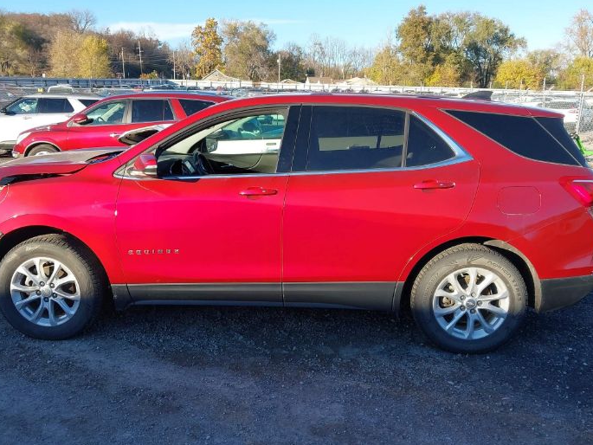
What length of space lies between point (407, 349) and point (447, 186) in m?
1.27

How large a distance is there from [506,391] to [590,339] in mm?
1220

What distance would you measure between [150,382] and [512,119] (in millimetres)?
3178

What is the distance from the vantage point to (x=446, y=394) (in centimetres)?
348

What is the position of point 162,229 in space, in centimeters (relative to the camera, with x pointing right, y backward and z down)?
(-97, -384, 5)

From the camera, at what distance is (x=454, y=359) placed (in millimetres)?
3905

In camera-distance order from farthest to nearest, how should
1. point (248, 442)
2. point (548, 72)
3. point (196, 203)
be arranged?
point (548, 72) → point (196, 203) → point (248, 442)

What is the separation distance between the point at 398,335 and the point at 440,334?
1.44ft

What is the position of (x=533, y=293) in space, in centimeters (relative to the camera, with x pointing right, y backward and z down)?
(175, -396, 52)

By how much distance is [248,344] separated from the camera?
4.11 meters

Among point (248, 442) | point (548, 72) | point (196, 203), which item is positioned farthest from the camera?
point (548, 72)

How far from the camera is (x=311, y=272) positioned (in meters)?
3.86

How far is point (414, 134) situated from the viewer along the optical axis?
3.88 m

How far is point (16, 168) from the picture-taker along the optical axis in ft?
13.6

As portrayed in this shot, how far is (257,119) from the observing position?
221 inches

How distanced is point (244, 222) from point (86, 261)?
1241mm

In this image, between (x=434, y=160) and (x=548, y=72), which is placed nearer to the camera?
(x=434, y=160)

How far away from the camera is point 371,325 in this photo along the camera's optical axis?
4.46m

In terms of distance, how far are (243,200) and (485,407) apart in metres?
2.07

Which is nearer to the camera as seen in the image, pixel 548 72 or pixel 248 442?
pixel 248 442

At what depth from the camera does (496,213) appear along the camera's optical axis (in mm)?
3734

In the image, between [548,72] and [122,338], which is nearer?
[122,338]

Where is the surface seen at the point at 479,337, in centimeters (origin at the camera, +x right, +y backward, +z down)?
(134, -393, 84)
